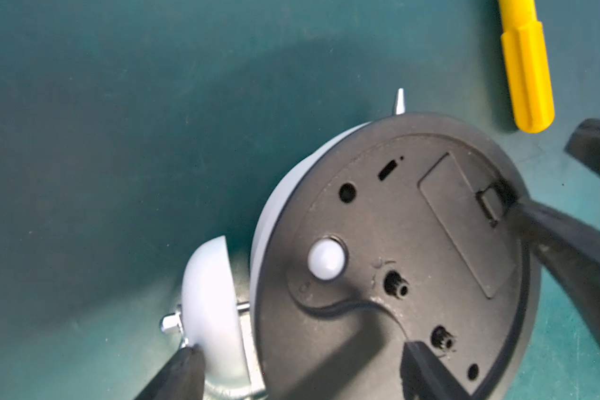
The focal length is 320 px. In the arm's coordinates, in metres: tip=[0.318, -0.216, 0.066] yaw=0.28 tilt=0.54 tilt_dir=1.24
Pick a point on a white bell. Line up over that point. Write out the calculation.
White bell: at (207, 302)
Spot straight below the gripper: (305, 345)
Gap right in the picture ≈ -0.028 m
Gap up in the picture ≈ 0.009 m
Picture right, in the arm's axes = (cos(yaw), sin(yaw)) = (cos(0.28), sin(0.28)) = (0.961, 0.276)
Picture up, in the arm's axes = (-sin(yaw), cos(yaw)) = (-0.276, 0.961)
Move = gap right × picture right + gap up × picture up = -0.028 × (0.961, 0.276) + 0.009 × (-0.276, 0.961) = (-0.029, 0.001) m
New position = tip + move = (0.318, -0.216) + (-0.029, 0.001) = (0.289, -0.215) m
Length of the move = √((-0.029)² + 0.001²) = 0.029 m
Lined up to begin with (within 0.02 m)? 0.029 ≥ 0.02, so no
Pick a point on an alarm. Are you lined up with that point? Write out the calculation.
Alarm: at (372, 213)
Spot straight below the gripper: (305, 345)
Gap right in the picture ≈ 0.024 m
Gap up in the picture ≈ 0.035 m
Picture right, in the arm's axes = (cos(yaw), sin(yaw)) = (cos(0.28), sin(0.28)) = (0.961, 0.276)
Picture up, in the arm's axes = (-sin(yaw), cos(yaw)) = (-0.276, 0.961)
Move = gap right × picture right + gap up × picture up = 0.024 × (0.961, 0.276) + 0.035 × (-0.276, 0.961) = (0.013, 0.040) m
New position = tip + move = (0.318, -0.216) + (0.013, 0.040) = (0.331, -0.176) m
Length of the move = √(0.013² + 0.040²) = 0.042 m
Lined up (within 0.02 m)? 0.042 ≥ 0.02, so no
